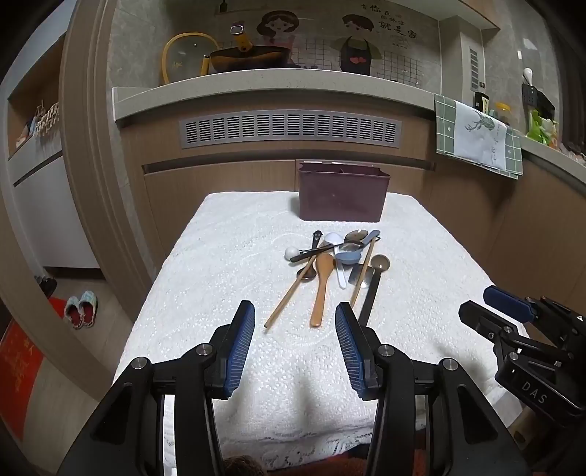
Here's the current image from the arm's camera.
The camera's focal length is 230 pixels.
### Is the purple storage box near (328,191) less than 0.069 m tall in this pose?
No

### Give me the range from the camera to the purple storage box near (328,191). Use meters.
0.42 m

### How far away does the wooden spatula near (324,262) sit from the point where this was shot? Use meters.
0.33 m

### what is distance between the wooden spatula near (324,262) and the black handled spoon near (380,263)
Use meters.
0.09 m

